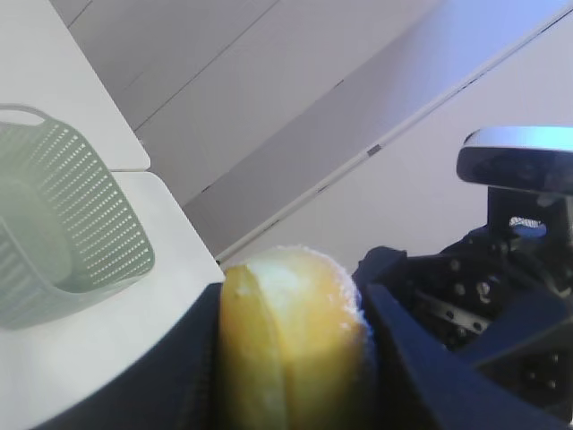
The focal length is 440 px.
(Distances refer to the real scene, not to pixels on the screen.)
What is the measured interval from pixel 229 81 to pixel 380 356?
5.459 feet

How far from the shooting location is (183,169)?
1.788 meters

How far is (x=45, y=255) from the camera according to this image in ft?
1.588

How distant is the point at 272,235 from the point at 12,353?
1.078 meters

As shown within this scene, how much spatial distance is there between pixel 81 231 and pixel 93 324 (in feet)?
0.358

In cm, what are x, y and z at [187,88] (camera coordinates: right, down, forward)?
(-39.0, -43.7, 172.5)

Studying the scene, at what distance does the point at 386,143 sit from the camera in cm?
133.9

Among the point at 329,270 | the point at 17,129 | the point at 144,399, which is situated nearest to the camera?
the point at 144,399

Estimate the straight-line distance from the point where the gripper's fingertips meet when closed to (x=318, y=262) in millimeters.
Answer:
26

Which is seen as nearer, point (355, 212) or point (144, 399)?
point (144, 399)

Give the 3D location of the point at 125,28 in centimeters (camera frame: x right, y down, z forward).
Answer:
(-49.5, -52.6, 136.1)

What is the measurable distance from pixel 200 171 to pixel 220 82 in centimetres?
35.8

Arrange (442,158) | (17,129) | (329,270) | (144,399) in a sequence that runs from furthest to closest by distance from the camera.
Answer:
(442,158) > (17,129) > (329,270) > (144,399)

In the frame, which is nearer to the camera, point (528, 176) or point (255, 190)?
point (528, 176)

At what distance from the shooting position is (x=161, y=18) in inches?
55.66

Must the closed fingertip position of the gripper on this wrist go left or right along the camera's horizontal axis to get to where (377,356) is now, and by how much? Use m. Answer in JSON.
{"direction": "right", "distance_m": 0.017}

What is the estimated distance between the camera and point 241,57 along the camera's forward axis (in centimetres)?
164.4

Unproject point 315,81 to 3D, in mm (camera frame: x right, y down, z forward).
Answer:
(103, -429, 1604)

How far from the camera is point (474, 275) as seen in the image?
219 mm

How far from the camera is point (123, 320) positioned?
51.9cm

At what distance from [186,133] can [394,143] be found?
84.3cm

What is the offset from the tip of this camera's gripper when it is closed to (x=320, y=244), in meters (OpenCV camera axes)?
(0.102, 0.108, 1.280)

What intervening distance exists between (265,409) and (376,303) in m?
0.035

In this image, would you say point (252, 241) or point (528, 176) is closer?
point (528, 176)

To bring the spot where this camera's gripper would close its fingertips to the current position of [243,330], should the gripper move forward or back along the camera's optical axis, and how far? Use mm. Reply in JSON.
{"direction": "back", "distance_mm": 31}

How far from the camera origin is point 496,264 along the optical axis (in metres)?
0.214

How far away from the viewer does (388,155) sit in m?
1.331
